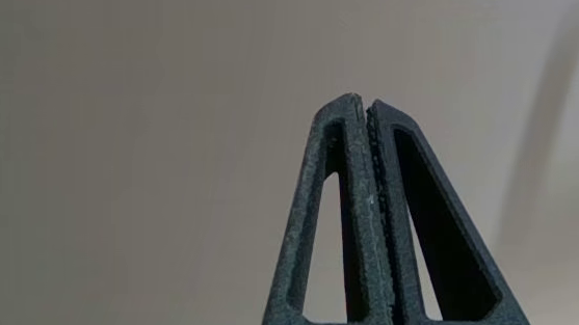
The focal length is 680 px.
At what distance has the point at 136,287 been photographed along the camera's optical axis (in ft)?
2.010

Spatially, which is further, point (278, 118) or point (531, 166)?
point (531, 166)

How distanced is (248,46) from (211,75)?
0.113ft

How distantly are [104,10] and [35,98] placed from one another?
8.5cm

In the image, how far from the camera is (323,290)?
638 millimetres

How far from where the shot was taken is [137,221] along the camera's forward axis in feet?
1.836

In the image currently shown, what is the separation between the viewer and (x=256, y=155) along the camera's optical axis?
1.740 ft

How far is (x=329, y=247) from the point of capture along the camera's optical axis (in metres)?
0.602

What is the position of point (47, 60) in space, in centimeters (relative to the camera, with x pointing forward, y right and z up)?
(44.9, -16.0, 6.8)

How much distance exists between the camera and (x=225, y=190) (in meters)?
0.551

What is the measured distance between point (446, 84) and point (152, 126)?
8.77 inches

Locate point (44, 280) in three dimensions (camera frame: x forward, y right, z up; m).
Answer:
(0.591, -0.211, -0.102)

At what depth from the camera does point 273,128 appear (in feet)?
1.691

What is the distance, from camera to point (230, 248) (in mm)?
598

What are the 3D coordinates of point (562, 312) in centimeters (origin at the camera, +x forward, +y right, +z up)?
(76.5, 31.1, -17.0)

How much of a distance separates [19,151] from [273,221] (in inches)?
8.32

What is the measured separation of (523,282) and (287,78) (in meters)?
0.382

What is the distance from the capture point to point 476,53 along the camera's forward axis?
498 millimetres
